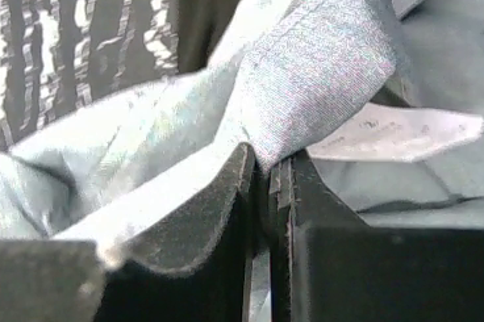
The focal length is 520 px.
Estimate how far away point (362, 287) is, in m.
0.034
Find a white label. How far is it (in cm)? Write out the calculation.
Location: (393, 134)
Endpoints: (396, 108), (396, 161)
Span in pixels = 161 - 108 = 53 px
Real span ≈ 2.1 cm
Depth = focal length × real span / span in pixels = 520 × 2.1 / 53 = 20.6 cm
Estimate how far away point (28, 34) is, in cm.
54.7
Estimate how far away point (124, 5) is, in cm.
45.8
